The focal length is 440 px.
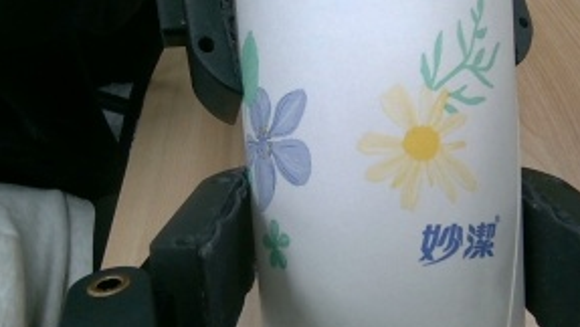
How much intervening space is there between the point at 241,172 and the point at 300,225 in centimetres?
2.3

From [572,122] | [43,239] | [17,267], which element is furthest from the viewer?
[43,239]

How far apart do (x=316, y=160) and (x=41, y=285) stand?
0.273 metres

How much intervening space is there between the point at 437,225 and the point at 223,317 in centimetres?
4.0

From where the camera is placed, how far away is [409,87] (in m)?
0.075

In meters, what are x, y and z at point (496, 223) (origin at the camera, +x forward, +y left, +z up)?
(0.076, -0.038, -0.011)

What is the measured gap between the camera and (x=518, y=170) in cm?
8.1

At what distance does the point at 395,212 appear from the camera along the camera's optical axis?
7.4 cm

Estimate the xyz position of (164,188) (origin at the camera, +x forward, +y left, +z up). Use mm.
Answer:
(291, 79, -16)

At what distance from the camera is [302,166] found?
0.080 metres

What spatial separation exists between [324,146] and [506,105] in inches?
1.40

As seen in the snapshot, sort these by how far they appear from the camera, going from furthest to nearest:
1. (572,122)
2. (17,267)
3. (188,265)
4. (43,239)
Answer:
(43,239), (17,267), (572,122), (188,265)

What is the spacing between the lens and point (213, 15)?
0.470ft

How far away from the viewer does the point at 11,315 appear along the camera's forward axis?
256 mm

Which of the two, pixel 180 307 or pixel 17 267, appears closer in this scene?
pixel 180 307

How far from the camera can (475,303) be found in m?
0.074

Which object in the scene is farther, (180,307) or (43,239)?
(43,239)

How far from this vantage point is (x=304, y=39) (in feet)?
0.262

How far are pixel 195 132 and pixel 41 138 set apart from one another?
19.0 centimetres

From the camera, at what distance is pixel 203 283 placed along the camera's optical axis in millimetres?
69

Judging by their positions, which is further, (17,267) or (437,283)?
(17,267)

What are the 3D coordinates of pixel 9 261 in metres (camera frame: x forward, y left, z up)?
(0.276, 0.163, -0.058)
